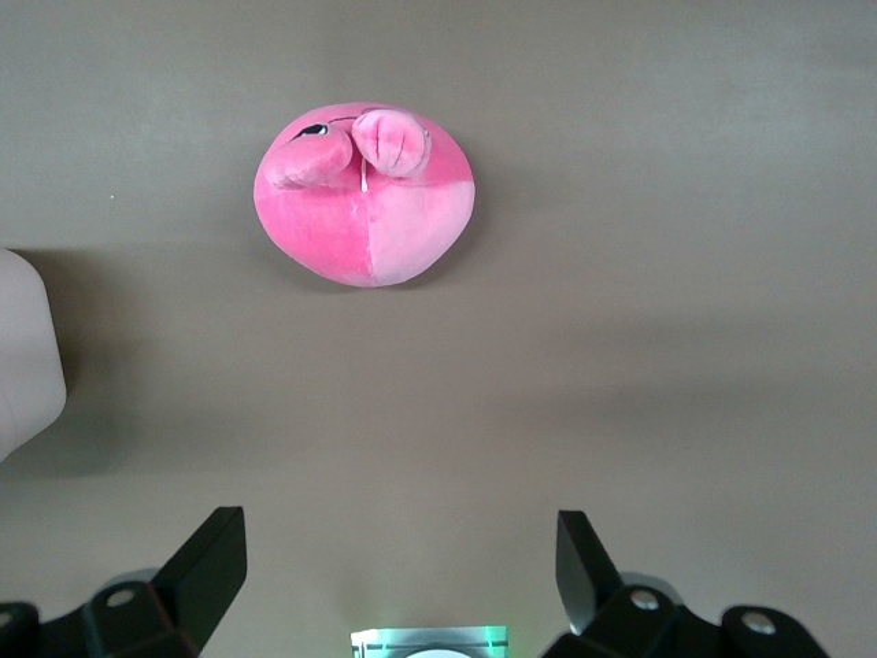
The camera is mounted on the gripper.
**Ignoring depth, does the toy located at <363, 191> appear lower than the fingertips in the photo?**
No.

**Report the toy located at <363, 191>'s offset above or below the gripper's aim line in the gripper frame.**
Move the gripper 13.5 centimeters up.

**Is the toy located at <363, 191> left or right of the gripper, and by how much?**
About 4.4 centimeters to the left, I think.

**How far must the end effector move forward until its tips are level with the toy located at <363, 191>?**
It's 24.2 centimeters.

